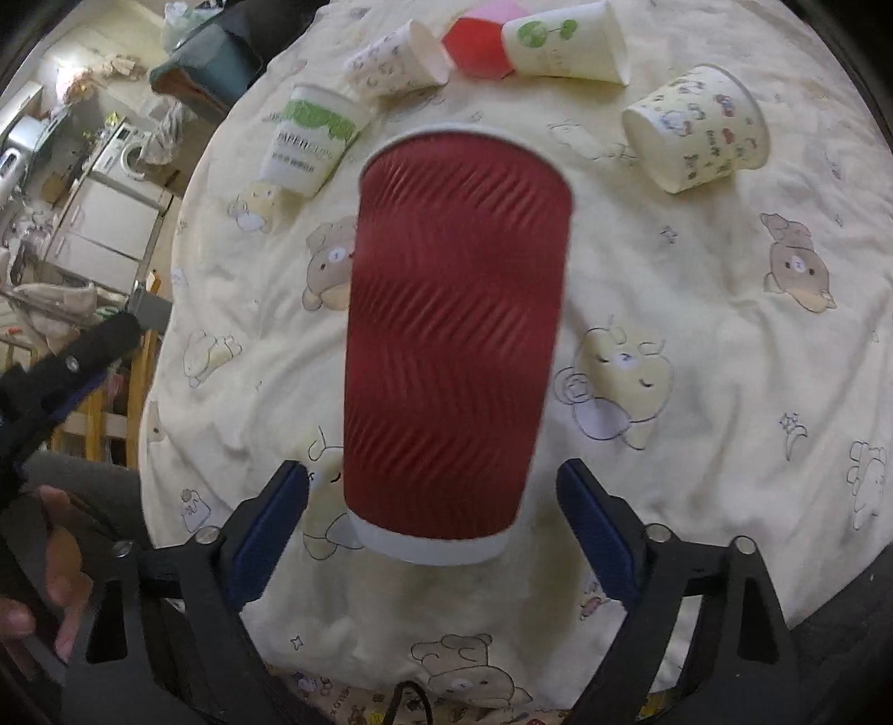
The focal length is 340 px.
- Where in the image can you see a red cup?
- 455,346
